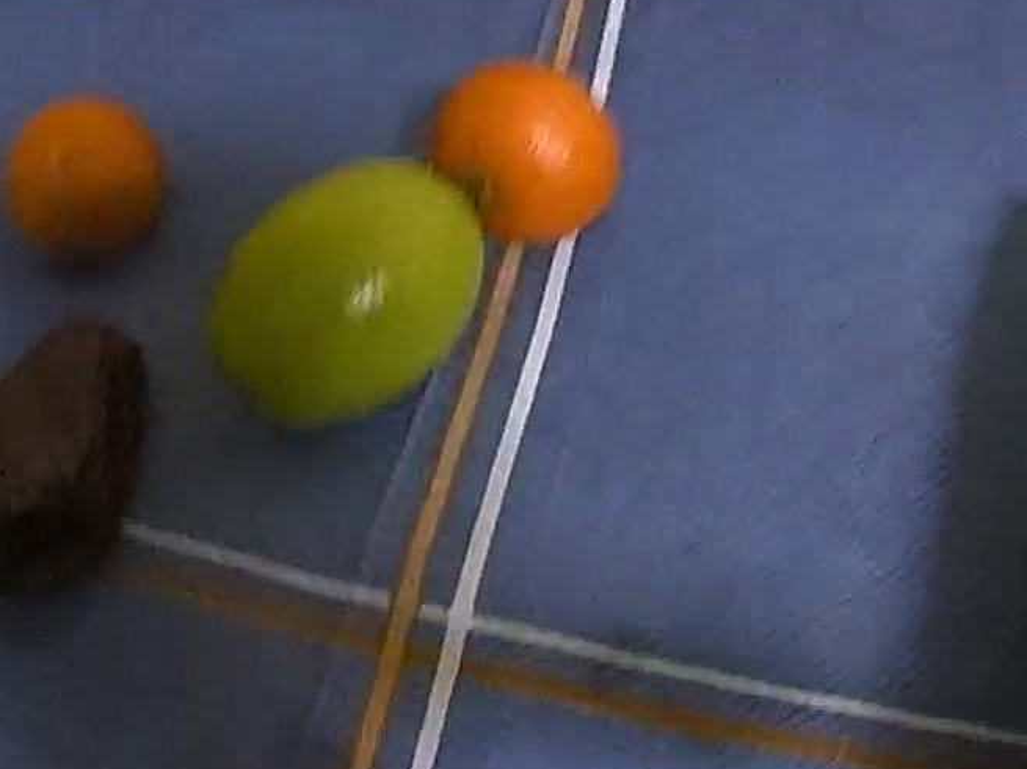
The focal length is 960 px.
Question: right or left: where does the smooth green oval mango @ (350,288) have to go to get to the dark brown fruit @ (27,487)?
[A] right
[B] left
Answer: [B] left

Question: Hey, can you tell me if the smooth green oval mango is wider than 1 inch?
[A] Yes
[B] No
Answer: [A] Yes

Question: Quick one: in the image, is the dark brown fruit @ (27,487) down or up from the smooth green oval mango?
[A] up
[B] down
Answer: [B] down

